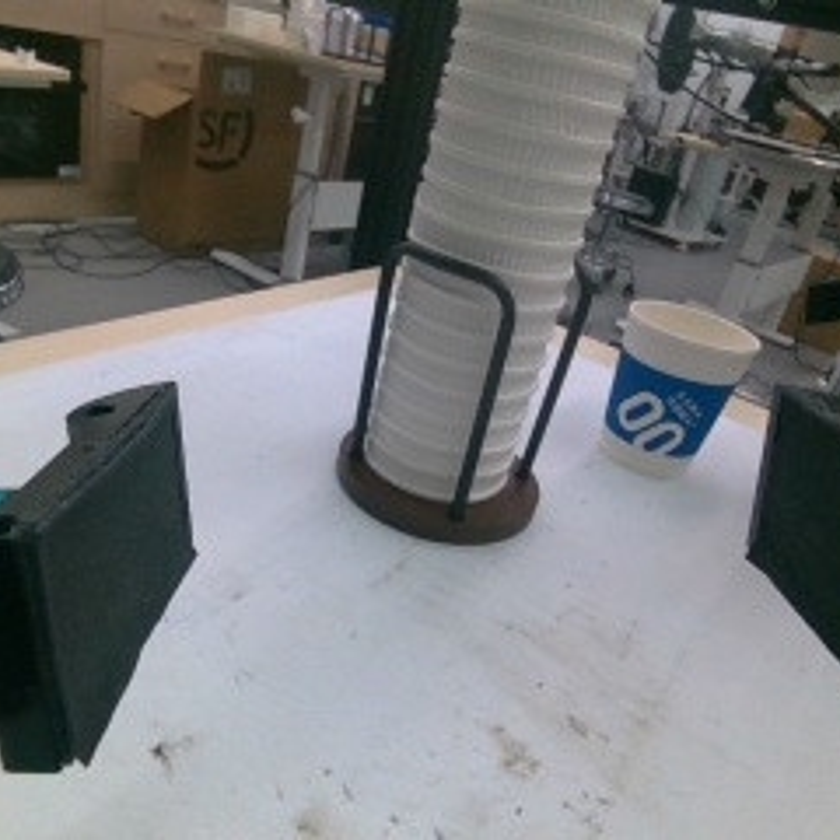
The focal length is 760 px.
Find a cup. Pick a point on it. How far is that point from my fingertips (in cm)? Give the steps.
Where the fingertips would meet: pixel (472, 461), depth ≈ 11.2 cm
Cup: pixel (687, 355), depth ≈ 42.7 cm
Forward = object depth - fingertip depth = 42.7 - 11.2 = 31.5 cm
Right of the fingertips ≈ 15.1 cm
Down from the fingertips ≈ -4.1 cm
Straight-line distance = √(forward² + right² + down²) = √(31.5² + 15.1² + (-4.1)²) = 35.2 cm
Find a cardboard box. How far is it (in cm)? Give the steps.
Position in the image: (218, 131)
Edges: (211, 54), (211, 246)
Span in pixels = 246 - 54 = 192 px
True span ≈ 60.5 cm
Distance from the camera = focal length × true span / span in pixels = 760 × 60.5 / 192 = 239.5 cm
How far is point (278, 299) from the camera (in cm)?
64.0
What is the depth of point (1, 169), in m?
2.432
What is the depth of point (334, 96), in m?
2.202
